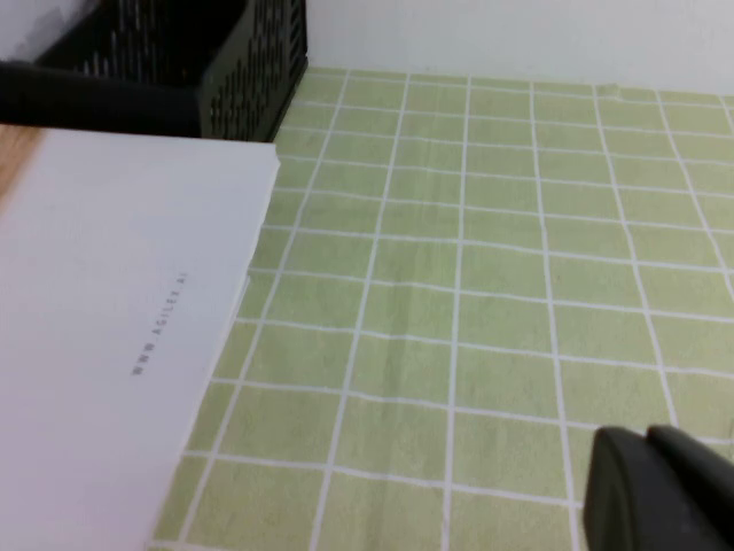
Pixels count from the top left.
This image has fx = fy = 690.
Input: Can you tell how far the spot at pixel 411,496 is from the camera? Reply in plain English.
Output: The spot at pixel 411,496 appears at a camera distance of 28.1 cm.
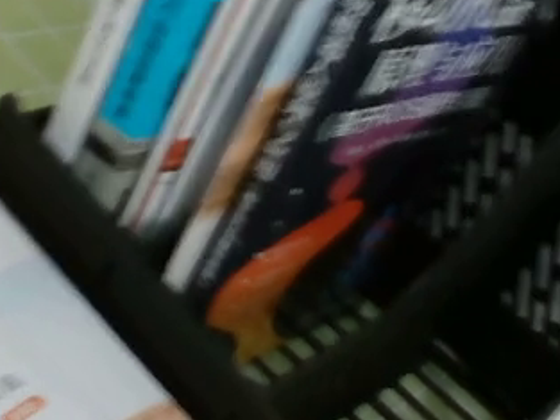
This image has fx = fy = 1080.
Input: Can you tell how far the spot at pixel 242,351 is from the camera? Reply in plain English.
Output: The spot at pixel 242,351 appears at a camera distance of 55.6 cm.
